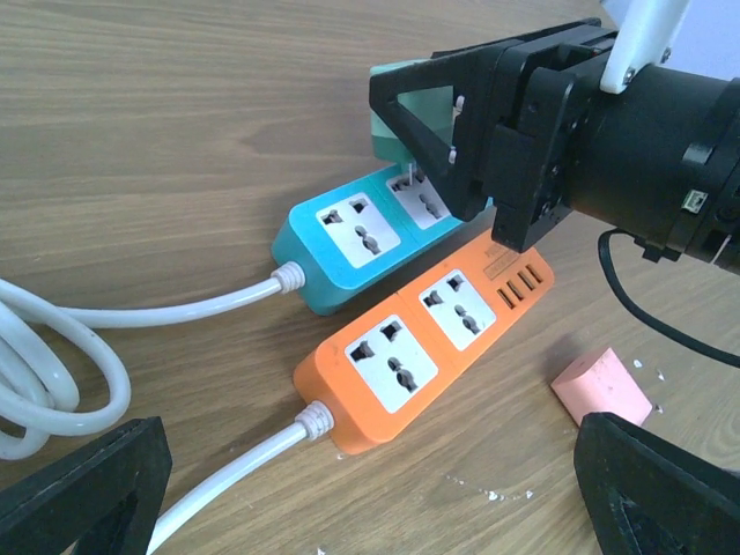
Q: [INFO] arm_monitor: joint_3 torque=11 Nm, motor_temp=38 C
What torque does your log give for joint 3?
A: The log gives a torque of 11 Nm for joint 3.
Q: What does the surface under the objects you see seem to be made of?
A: It seems to be made of wood, or something with a wood-grain finish.
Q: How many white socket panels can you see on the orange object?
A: I can see two white socket panels on it.
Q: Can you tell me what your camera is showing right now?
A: A black robotic gripper holds a teal block-like object over a blue-teal power strip, with an orange power strip, white cables and a pink block nearby on a wood-grain surface.
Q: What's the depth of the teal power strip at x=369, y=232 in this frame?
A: Estimated at 22 cm.
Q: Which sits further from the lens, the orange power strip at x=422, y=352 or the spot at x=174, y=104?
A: The spot at x=174, y=104 sits farther back.
